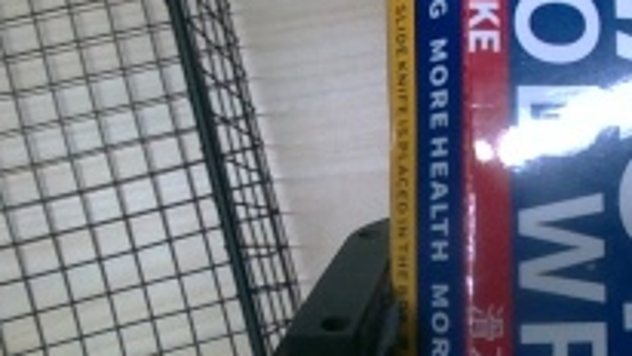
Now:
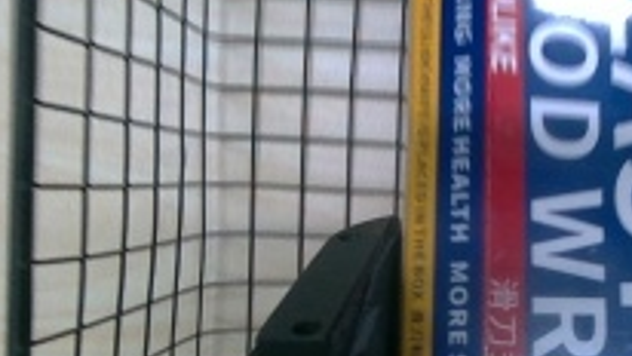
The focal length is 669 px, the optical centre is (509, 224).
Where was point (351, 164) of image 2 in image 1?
out of view
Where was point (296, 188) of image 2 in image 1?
out of view
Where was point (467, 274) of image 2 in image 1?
moved
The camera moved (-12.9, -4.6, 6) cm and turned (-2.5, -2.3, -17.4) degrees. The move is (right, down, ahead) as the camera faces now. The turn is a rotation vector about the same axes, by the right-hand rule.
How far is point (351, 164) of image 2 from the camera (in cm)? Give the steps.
Same point in image 1: out of view, so can't triangulate
Estimated depth ≈ 18.0 cm
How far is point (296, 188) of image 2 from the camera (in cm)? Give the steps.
Same point in image 1: out of view, so can't triangulate
Estimated depth ≈ 18.0 cm
